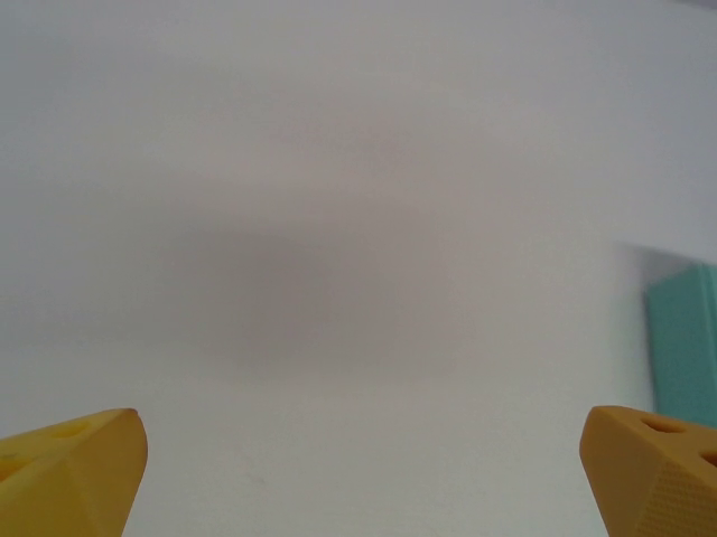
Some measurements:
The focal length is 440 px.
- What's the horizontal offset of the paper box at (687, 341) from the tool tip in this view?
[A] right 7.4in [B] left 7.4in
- [A] right 7.4in
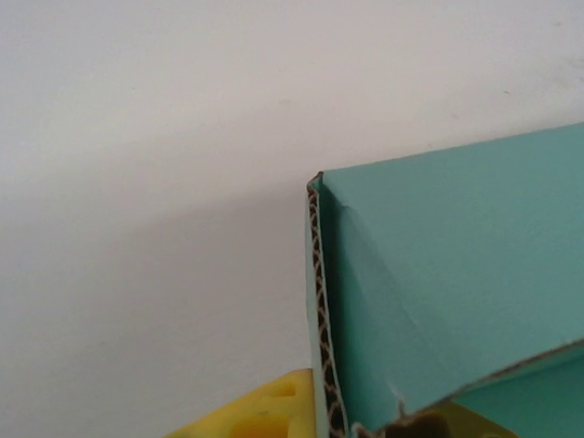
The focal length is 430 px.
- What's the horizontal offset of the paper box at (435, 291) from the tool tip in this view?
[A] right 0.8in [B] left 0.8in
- [A] right 0.8in
